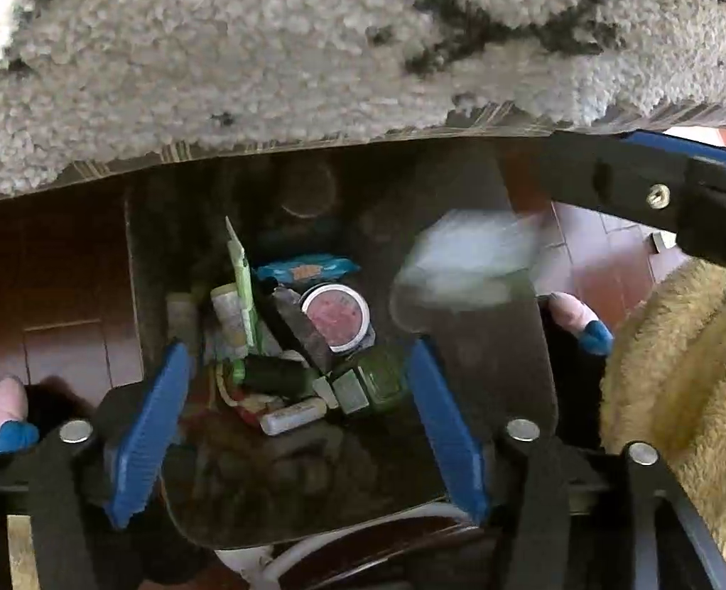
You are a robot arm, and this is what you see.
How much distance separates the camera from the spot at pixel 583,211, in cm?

About 55.7 cm from the camera.

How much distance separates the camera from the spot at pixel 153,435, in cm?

About 7.8 cm from the camera.

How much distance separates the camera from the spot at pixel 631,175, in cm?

About 8.1 cm from the camera.

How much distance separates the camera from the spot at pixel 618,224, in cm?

About 57.8 cm from the camera.

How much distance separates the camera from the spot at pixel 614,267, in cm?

About 56.0 cm from the camera.

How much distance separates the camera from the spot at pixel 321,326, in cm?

About 39.2 cm from the camera.

